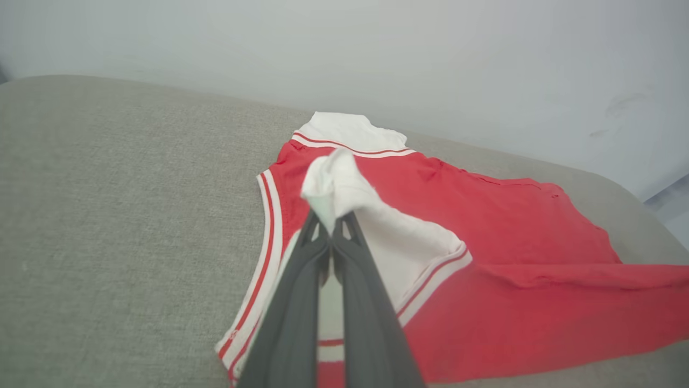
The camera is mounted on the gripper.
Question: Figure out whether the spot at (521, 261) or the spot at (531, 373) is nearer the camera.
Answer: the spot at (531, 373)

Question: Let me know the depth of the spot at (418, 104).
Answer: around 598 mm

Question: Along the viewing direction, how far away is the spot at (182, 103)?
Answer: around 332 mm

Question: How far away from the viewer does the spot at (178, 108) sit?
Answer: around 325 mm

